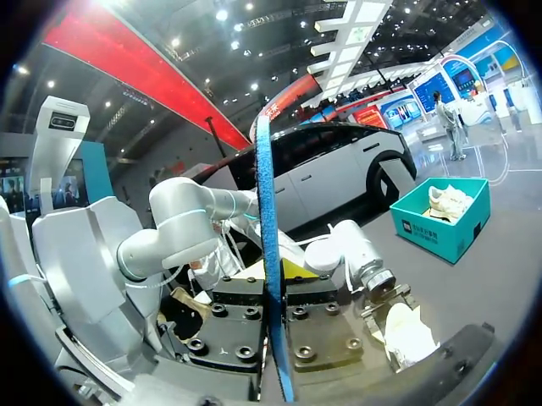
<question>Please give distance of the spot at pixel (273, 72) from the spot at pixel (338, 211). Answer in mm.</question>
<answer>Roughly 5818 mm.</answer>
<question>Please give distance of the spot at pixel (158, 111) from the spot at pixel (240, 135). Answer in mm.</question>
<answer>Roughly 3421 mm.</answer>
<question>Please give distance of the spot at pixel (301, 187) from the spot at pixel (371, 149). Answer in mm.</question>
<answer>Roughly 1310 mm.</answer>
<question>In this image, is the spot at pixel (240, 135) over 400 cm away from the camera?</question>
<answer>Yes.</answer>
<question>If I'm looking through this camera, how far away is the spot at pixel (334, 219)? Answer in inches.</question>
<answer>Roughly 103.9 in.</answer>
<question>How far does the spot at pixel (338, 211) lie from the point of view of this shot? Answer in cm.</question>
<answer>Roughly 262.6 cm.</answer>
